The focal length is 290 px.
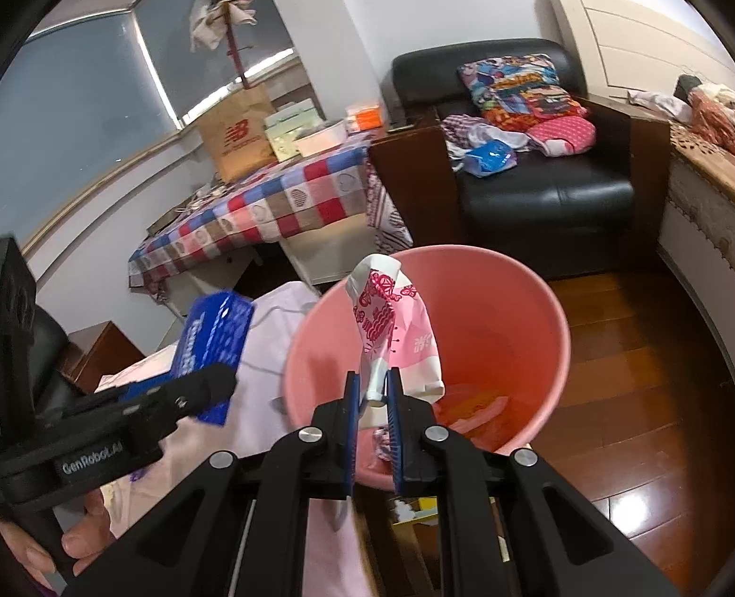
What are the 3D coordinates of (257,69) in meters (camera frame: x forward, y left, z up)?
(1.106, 0.589, 1.217)

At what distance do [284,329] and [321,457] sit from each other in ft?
0.869

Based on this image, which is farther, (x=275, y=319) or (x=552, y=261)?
(x=552, y=261)

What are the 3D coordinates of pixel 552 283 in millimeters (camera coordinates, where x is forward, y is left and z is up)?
(826, -610, 53)

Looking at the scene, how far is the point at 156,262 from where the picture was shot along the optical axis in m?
1.089

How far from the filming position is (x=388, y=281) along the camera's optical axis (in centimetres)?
15.1

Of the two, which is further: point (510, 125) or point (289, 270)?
point (289, 270)

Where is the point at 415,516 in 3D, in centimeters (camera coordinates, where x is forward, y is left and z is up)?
(29.8, -6.1, -28.4)

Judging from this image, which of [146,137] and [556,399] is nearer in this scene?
[556,399]

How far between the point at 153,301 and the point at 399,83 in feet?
5.300

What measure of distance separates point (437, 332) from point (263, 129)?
116.6 cm

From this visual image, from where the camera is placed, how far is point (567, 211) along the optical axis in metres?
0.620

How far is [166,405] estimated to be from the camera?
0.098m

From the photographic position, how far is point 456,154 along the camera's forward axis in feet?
2.464

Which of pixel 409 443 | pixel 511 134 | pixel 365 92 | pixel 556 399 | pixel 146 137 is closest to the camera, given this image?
pixel 409 443

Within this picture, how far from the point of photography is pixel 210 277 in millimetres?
1258

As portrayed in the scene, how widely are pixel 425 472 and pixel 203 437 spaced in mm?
286

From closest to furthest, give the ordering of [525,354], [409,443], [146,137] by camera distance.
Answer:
[409,443] → [525,354] → [146,137]

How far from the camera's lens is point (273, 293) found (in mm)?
382

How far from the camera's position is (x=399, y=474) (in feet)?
0.221

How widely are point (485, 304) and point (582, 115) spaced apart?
2.944 feet

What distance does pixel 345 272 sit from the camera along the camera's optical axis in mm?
1079

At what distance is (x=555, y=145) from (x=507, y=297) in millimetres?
749
